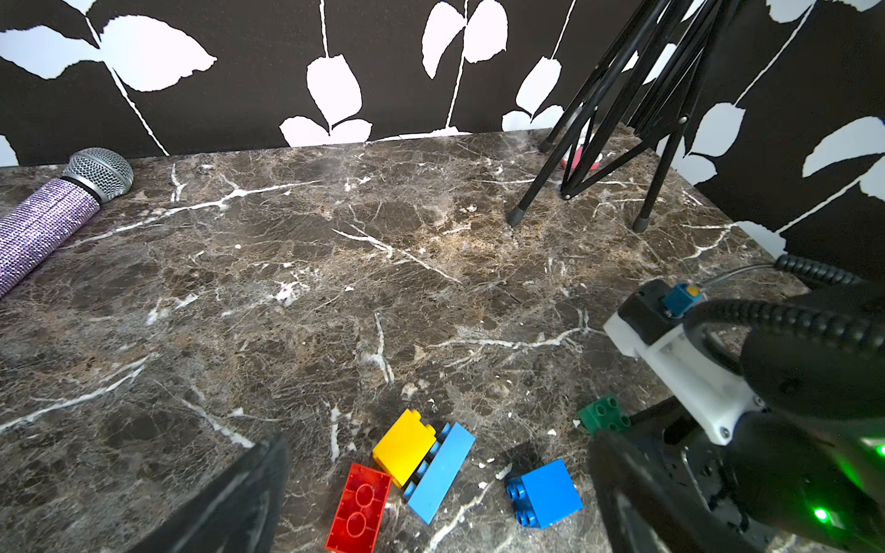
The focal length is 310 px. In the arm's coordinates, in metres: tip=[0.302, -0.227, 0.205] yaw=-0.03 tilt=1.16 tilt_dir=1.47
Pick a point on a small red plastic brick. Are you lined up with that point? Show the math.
Small red plastic brick: pixel (367, 488)
Going straight down, the gripper lands at: (396, 502)
Offset right in the picture: about -0.023 m
Offset up in the picture: about 0.006 m
Picture right, in the arm's axes = (cos(yaw), sin(yaw)) = (cos(-0.03), sin(-0.03)) = (1.000, -0.030)
Picture up, in the arm's axes = (-sin(yaw), cos(yaw)) = (0.030, 1.000)
Move = offset right * picture right + offset up * picture up = -0.023 * (1.000, -0.030) + 0.006 * (0.030, 1.000) = (-0.023, 0.007) m
Target = tip + move = (0.302, -0.227) + (-0.023, 0.007) = (0.279, -0.220) m
Distance to move = sqrt((-0.023)^2 + 0.007^2) = 0.024 m
Lined up (within 0.02 m)? 0.024 >= 0.02, so no
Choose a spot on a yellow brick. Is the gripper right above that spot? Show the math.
Yellow brick: pixel (407, 442)
Going straight down, the gripper lands at: (396, 502)
Offset right in the picture: about 0.003 m
Offset up in the picture: about 0.033 m
Picture right, in the arm's axes = (cos(yaw), sin(yaw)) = (cos(-0.03), sin(-0.03)) = (1.000, -0.030)
Picture up, in the arm's axes = (-sin(yaw), cos(yaw)) = (0.030, 1.000)
Move = offset right * picture right + offset up * picture up = 0.003 * (1.000, -0.030) + 0.033 * (0.030, 1.000) = (0.004, 0.033) m
Target = tip + move = (0.302, -0.227) + (0.004, 0.033) = (0.306, -0.194) m
Distance to move = sqrt(0.004^2 + 0.033^2) = 0.033 m
Lined up (within 0.02 m)? 0.033 >= 0.02, so no
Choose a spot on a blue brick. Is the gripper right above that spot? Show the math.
Blue brick: pixel (542, 492)
Going straight down, the gripper lands at: (396, 502)
Offset right in the picture: about 0.106 m
Offset up in the picture: about 0.004 m
Picture right, in the arm's axes = (cos(yaw), sin(yaw)) = (cos(-0.03), sin(-0.03)) = (1.000, -0.030)
Picture up, in the arm's axes = (-sin(yaw), cos(yaw)) = (0.030, 1.000)
Move = offset right * picture right + offset up * picture up = 0.106 * (1.000, -0.030) + 0.004 * (0.030, 1.000) = (0.106, 0.001) m
Target = tip + move = (0.302, -0.227) + (0.106, 0.001) = (0.408, -0.226) m
Distance to move = sqrt(0.106^2 + 0.001^2) = 0.106 m
Lined up (within 0.02 m)? 0.106 >= 0.02, so no
